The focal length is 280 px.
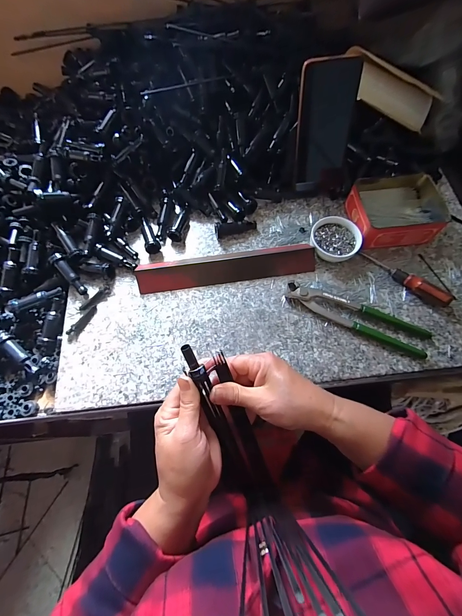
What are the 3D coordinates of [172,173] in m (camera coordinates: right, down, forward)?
(-0.100, -0.231, 0.487)

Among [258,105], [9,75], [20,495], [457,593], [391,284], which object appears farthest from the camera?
[20,495]

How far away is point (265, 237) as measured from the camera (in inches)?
17.94

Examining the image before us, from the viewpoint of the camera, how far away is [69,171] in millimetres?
435

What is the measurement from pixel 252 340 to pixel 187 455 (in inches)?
6.85

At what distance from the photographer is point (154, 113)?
0.46 metres

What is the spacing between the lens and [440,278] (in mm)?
424

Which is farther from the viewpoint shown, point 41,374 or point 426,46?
point 426,46

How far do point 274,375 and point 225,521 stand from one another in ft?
0.67

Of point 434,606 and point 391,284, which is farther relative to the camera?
point 391,284

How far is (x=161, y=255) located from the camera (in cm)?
44.3

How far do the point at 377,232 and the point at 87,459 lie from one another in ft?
3.79

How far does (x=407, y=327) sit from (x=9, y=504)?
4.532 feet

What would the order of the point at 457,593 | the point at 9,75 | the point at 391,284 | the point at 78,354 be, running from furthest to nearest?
1. the point at 9,75
2. the point at 391,284
3. the point at 78,354
4. the point at 457,593

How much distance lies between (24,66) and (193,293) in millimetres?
542

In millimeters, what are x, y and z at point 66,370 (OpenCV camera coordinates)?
(-216, 82, 373)

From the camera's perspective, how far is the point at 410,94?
53.4 centimetres

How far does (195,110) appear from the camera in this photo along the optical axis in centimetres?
47.6

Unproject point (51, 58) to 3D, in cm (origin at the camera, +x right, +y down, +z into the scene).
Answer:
(-32.5, -45.2, 51.3)

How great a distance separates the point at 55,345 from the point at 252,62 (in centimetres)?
51.1

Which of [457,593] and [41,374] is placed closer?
[457,593]

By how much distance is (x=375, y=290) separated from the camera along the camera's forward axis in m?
0.42

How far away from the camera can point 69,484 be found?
1005mm
